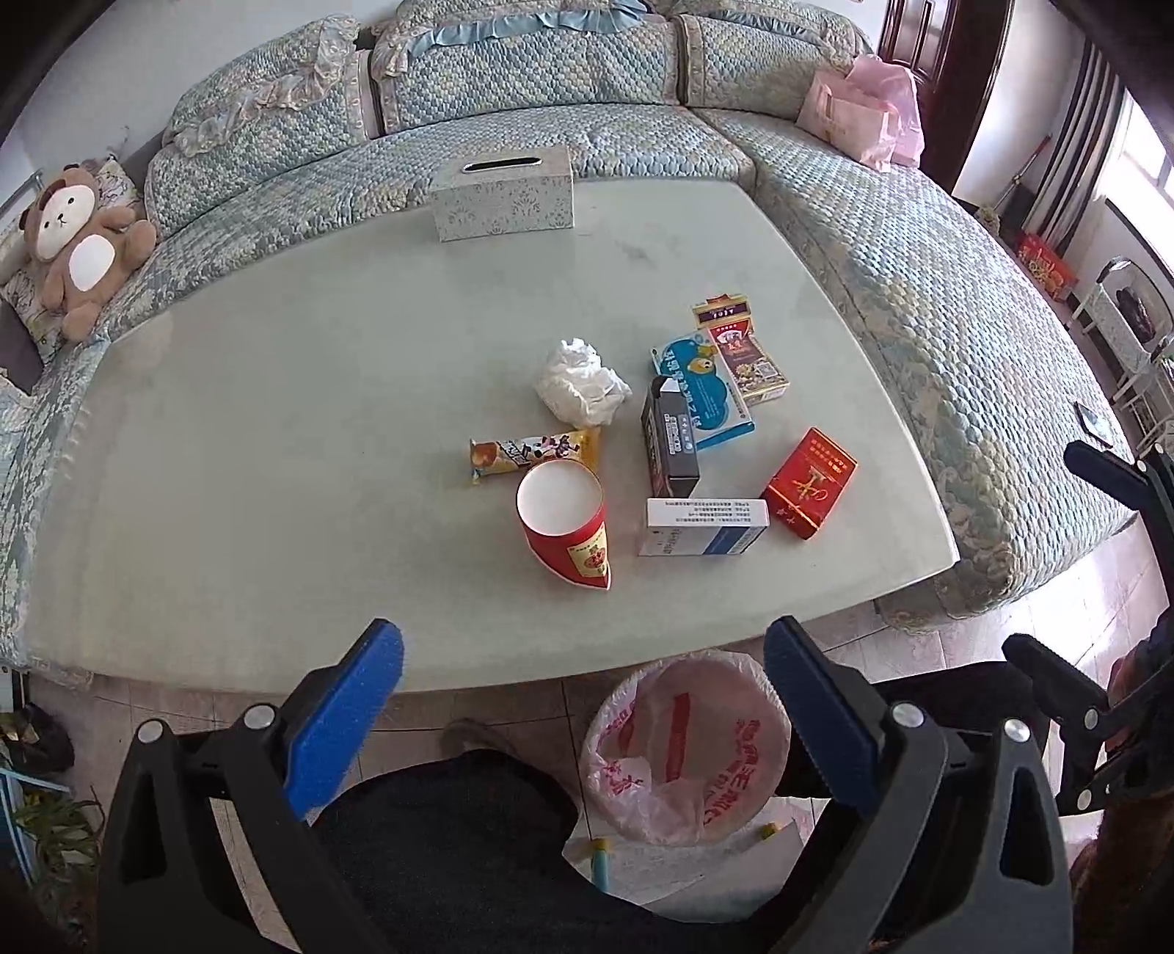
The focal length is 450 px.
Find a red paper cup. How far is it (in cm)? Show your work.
Pixel: (565, 525)
Opposite edges: (523, 530), (605, 522)
Size in pixels = sqrt((605 - 523)^2 + (530 - 522)^2) = 82 px
Real size ≈ 4.9 cm
Depth = focal length * real size / size in pixels = 450 * 4.9 / 82 = 26.9 cm
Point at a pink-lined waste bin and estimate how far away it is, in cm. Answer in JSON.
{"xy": [686, 748], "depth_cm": 65.5}
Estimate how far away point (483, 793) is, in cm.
36.5
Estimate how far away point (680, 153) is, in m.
0.779
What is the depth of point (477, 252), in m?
0.511
